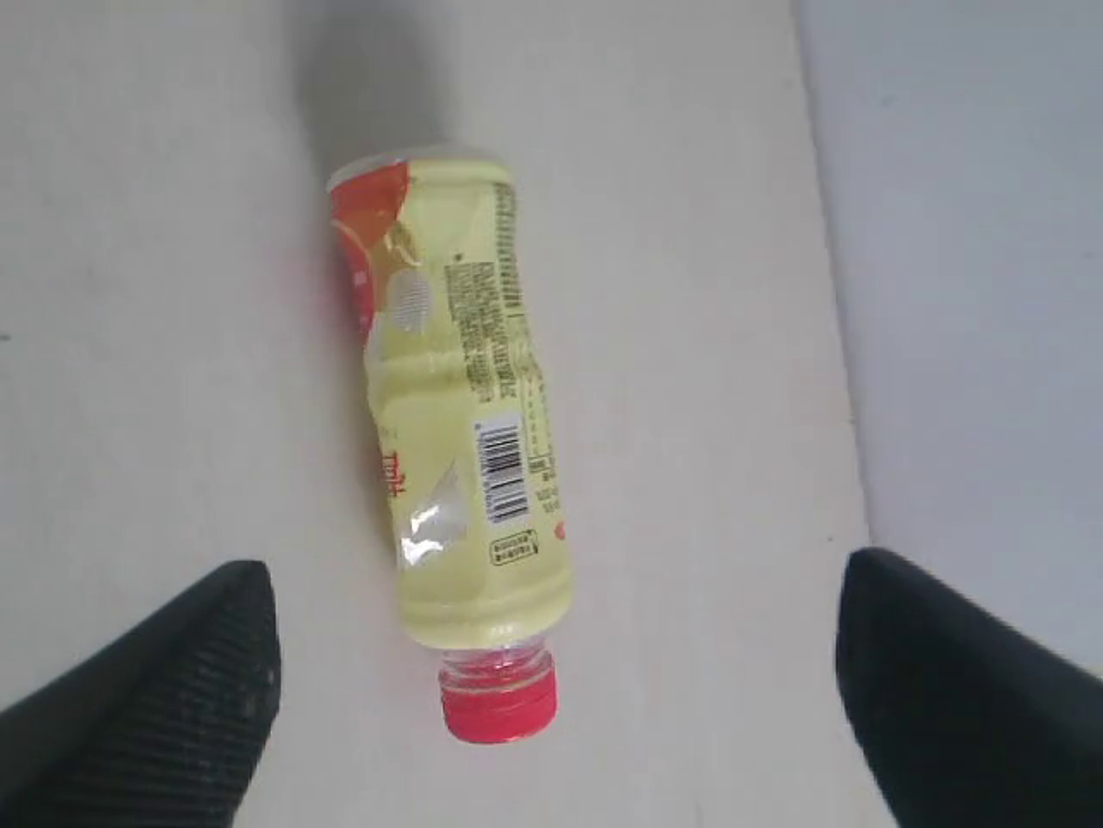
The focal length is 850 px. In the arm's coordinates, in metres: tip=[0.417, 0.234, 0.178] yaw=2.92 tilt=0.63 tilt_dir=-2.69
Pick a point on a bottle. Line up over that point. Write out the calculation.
Bottle: at (457, 433)
Where the gripper would land: (254, 480)
Gap right in the picture ≈ 0.050 m
Gap up in the picture ≈ 0.018 m
Picture right, in the arm's axes = (cos(yaw), sin(yaw)) = (cos(2.92), sin(2.92)) = (-0.976, 0.220)
Picture up, in the arm's axes = (-sin(yaw), cos(yaw)) = (-0.220, -0.976)
Move = gap right * picture right + gap up * picture up = 0.050 * (-0.976, 0.220) + 0.018 * (-0.220, -0.976) = (-0.053, -0.007) m
New position = tip + move = (0.417, 0.234) + (-0.053, -0.007) = (0.364, 0.227) m
Distance to move = sqrt((-0.053)^2 + (-0.007)^2) = 0.053 m
Lined up before moving (within 0.02 m)? 0.053 >= 0.02, so no
